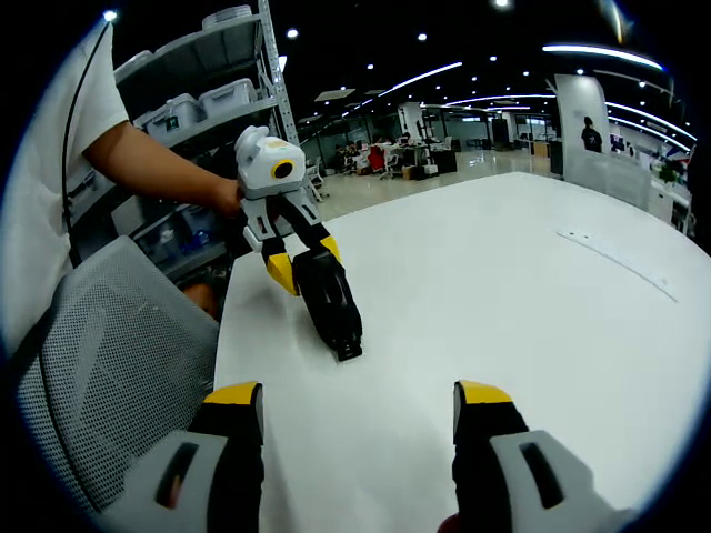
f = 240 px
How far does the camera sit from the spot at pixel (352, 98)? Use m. I'd say 4.925 meters.
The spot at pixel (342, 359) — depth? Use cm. Close to 20.8 centimeters.
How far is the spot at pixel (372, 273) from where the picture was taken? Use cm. About 33.6 centimeters.
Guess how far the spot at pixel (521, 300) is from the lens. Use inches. 8.6 inches from the camera.
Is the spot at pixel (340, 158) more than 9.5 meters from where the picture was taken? no
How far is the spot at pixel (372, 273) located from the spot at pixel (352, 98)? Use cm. About 653.7 centimeters apart.
